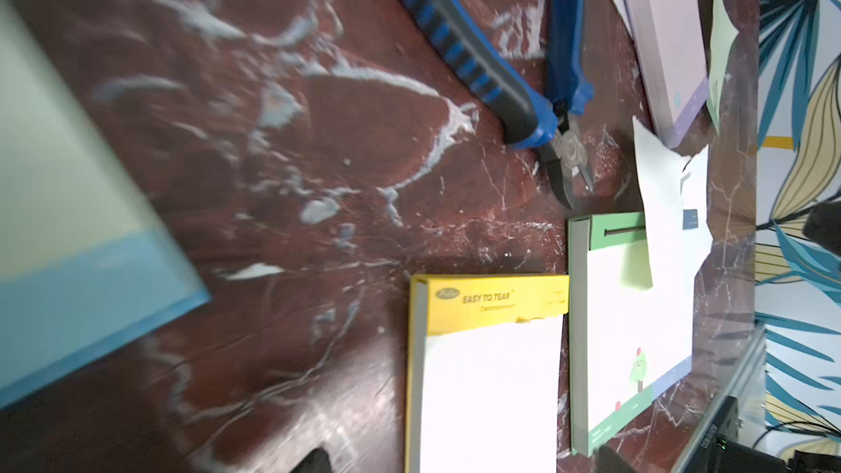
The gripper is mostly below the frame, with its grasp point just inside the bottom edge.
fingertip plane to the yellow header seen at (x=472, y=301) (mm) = 55
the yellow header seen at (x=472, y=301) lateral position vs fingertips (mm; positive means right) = 5
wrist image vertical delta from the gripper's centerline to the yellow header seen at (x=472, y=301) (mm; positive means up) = 18
